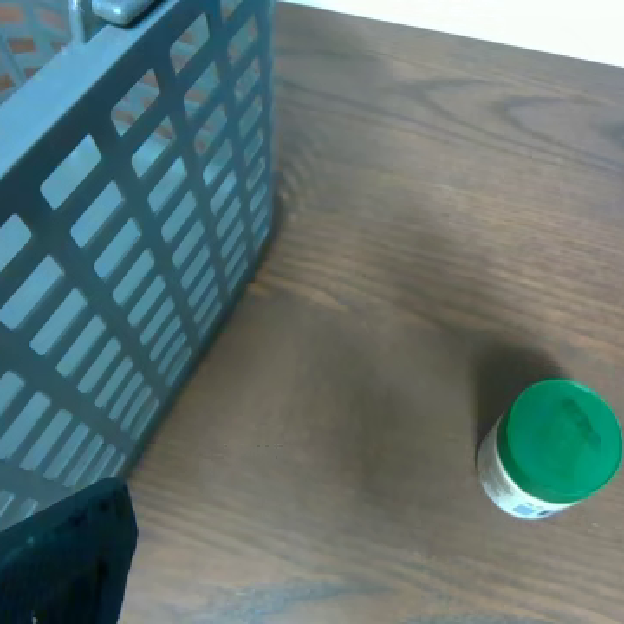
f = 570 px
How far sideways must you move the gripper to be aligned with the basket @ 44,283?
Options: 12 cm left | 12 cm right
Answer: 12 cm left
how far do I still have to push forward to be even with the basket @ 44,283
Options: 5 cm | 1 cm | 10 cm | 2 cm
Answer: 10 cm
